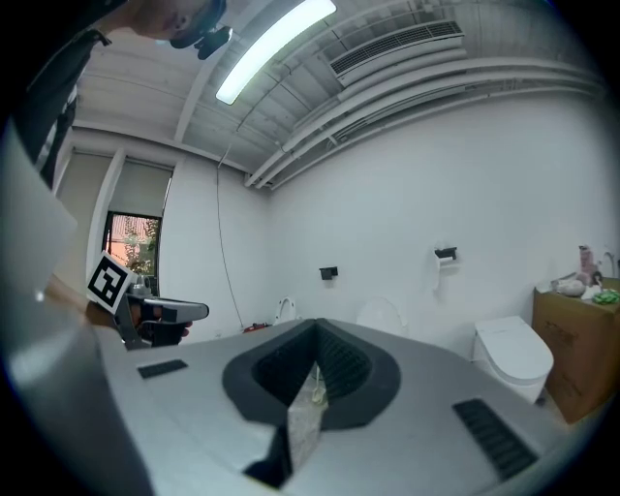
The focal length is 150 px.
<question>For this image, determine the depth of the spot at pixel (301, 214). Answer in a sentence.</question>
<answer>The spot at pixel (301, 214) has a depth from the camera of 2.02 metres.</answer>
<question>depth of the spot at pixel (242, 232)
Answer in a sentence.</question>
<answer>From the lens, the spot at pixel (242, 232) is about 2.07 metres away.</answer>
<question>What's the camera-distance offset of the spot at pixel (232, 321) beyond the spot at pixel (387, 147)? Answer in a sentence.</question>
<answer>Relative to the camera, the spot at pixel (232, 321) is deeper than the spot at pixel (387, 147) by 0.35 metres.</answer>
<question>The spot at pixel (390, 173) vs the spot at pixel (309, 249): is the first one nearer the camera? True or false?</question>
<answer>True.</answer>
